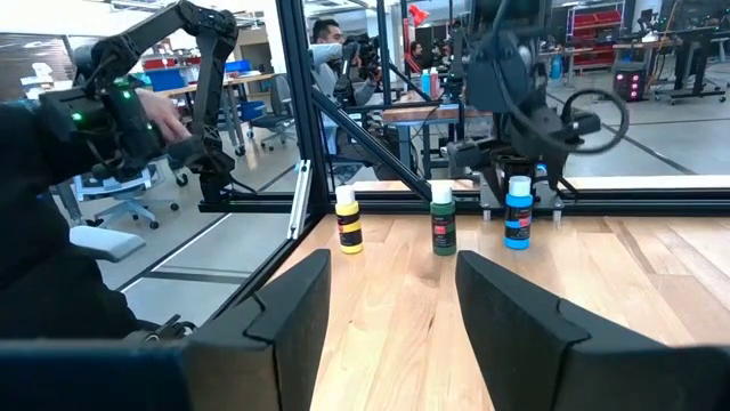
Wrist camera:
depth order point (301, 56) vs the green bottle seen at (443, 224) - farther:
point (301, 56)
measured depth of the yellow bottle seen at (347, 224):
0.54 m
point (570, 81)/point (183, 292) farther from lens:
point (570, 81)
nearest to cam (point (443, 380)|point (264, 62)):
point (443, 380)
